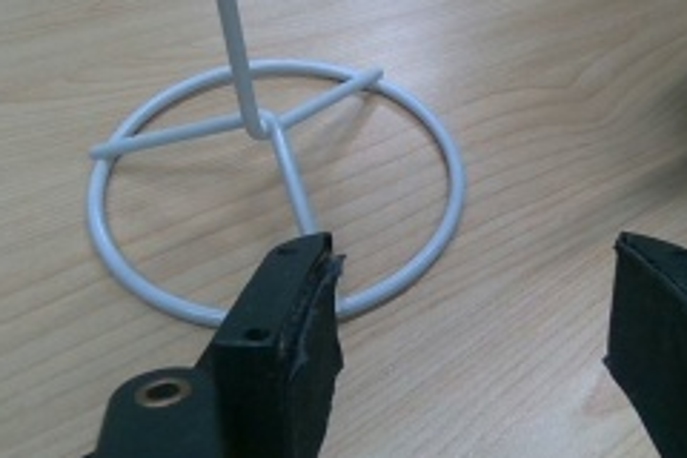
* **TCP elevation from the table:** 7.9 cm
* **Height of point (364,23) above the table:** 0.0 cm
